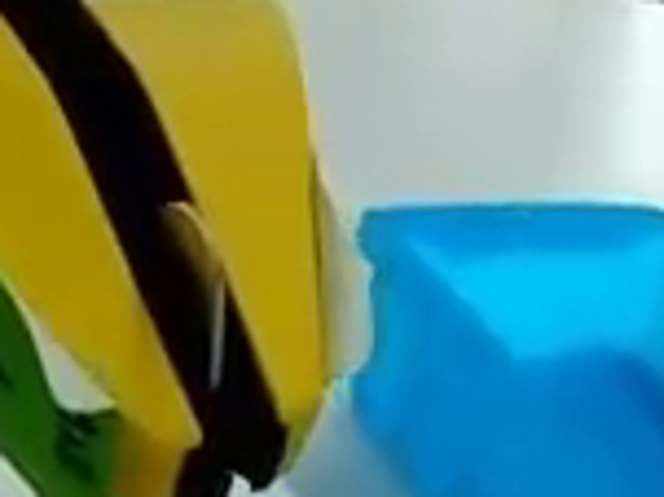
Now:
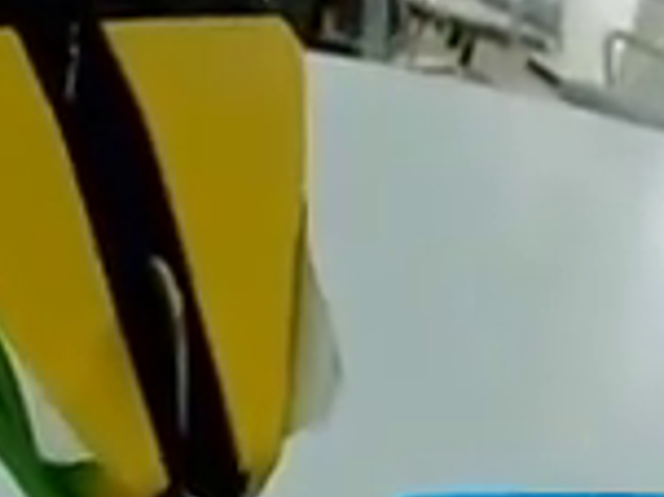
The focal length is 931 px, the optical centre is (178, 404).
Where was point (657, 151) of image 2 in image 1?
[602, 10]
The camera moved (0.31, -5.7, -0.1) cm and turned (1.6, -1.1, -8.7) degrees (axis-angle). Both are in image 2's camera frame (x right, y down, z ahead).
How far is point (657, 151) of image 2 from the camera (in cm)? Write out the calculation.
In image 1: (602, 10)
Lens distortion: too large to triangulate
Depth by eye ~ 79.3 cm
